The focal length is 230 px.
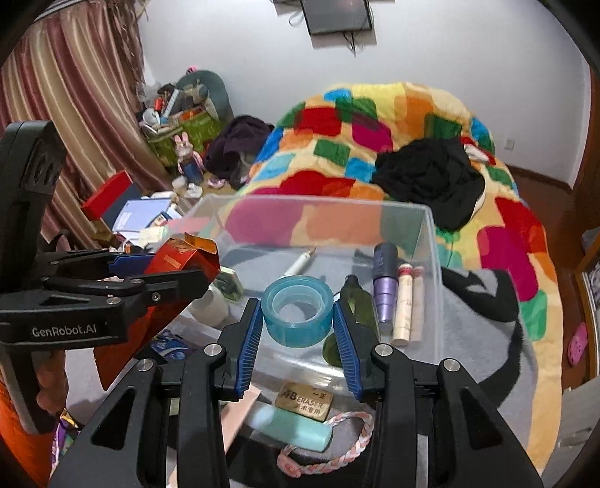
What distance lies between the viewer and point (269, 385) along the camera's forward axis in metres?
0.168

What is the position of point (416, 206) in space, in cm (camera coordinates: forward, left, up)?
(19.2, -11.3, 4.0)

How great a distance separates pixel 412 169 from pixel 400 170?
34mm

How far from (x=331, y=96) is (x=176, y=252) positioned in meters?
0.796

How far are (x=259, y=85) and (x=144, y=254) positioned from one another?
1.743 m

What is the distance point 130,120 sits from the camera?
4.270ft

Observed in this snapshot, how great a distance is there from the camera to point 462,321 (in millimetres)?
163

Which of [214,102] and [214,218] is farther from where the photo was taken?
[214,102]

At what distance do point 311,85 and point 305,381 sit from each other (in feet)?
5.614

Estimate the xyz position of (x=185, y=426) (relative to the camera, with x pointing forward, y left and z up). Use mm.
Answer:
(43, 29, -47)

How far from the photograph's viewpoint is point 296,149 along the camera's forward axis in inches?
25.18

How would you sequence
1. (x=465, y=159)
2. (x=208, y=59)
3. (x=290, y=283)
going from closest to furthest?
(x=290, y=283)
(x=465, y=159)
(x=208, y=59)

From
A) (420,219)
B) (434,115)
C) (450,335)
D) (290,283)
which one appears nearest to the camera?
(290,283)

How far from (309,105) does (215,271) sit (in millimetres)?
754

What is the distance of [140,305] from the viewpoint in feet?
0.311

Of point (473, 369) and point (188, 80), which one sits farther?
point (188, 80)

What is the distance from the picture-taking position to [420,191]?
475 millimetres

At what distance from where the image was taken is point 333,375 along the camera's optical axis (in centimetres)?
10.5

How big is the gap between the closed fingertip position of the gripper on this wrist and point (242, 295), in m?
0.129

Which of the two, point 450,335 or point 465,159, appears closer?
point 450,335

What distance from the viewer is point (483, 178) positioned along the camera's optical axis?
1.378ft

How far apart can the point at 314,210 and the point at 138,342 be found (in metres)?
0.196

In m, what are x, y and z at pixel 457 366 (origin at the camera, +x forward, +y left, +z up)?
(0.060, -0.059, -0.042)

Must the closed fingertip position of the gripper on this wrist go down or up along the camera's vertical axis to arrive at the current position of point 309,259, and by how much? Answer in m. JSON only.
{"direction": "up", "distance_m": 0.026}

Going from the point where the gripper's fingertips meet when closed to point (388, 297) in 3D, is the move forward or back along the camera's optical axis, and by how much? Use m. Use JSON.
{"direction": "forward", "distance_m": 0.060}

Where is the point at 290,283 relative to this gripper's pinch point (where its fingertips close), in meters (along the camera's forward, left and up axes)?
(0.000, 0.003, 0.018)

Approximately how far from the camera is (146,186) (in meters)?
1.543
